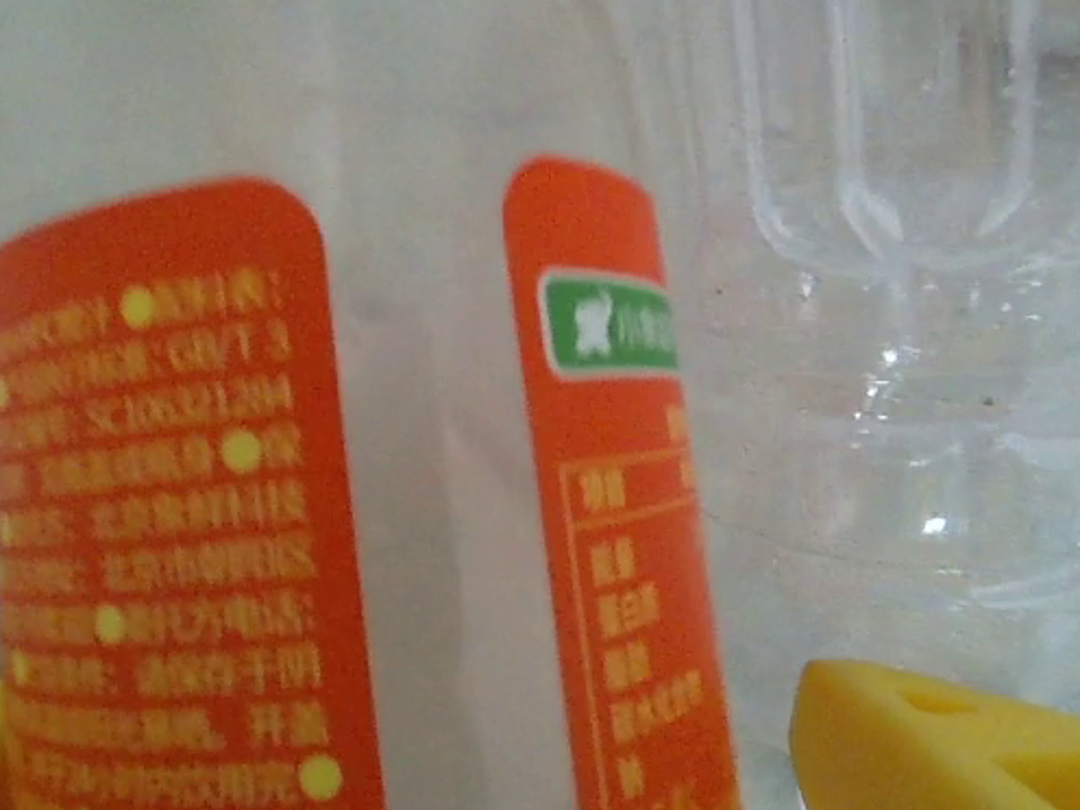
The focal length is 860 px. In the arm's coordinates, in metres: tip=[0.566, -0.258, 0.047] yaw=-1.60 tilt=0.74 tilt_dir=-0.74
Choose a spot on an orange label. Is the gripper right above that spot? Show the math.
Orange label: at (162, 456)
Where the gripper would land: (368, 670)
Gap right in the image ≈ -0.037 m
Gap up in the image ≈ 0.028 m
Image right, in the arm's axes = (cos(yaw), sin(yaw)) = (cos(-1.60), sin(-1.60)) = (-0.029, -1.000)
Image up, in the arm's axes = (-sin(yaw), cos(yaw)) = (1.000, -0.029)
Move = gap right × image right + gap up × image up = -0.037 × (-0.029, -1.000) + 0.028 × (1.000, -0.029) = (0.029, 0.036) m
New position = tip + move = (0.566, -0.258) + (0.029, 0.036) = (0.595, -0.222) m
Distance to move = √(0.029² + 0.036²) = 0.046 m
Lined up (within 0.02 m)? 0.046 ≥ 0.02, so no
